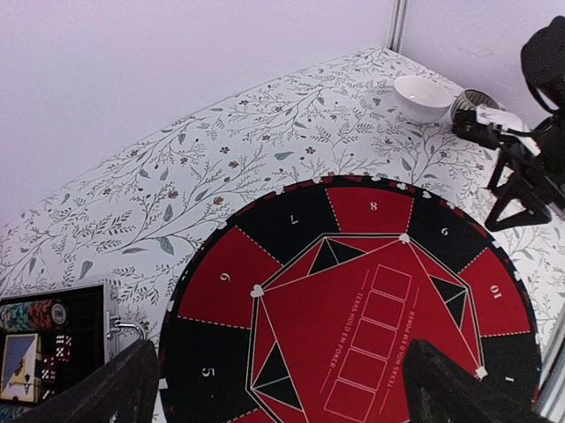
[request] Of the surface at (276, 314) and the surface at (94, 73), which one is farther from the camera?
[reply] The surface at (94, 73).
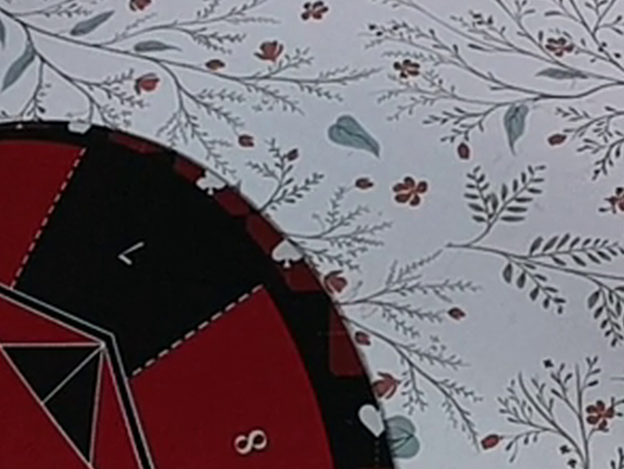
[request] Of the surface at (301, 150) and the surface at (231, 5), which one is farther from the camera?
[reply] The surface at (231, 5).
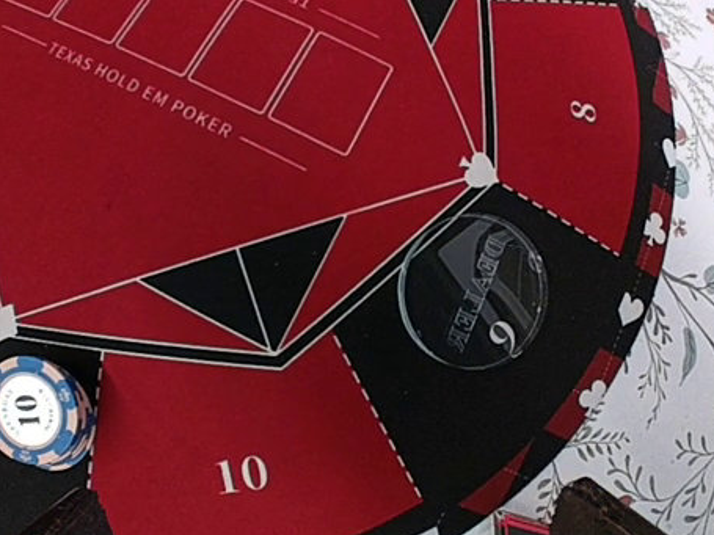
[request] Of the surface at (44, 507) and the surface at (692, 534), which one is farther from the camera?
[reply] The surface at (692, 534).
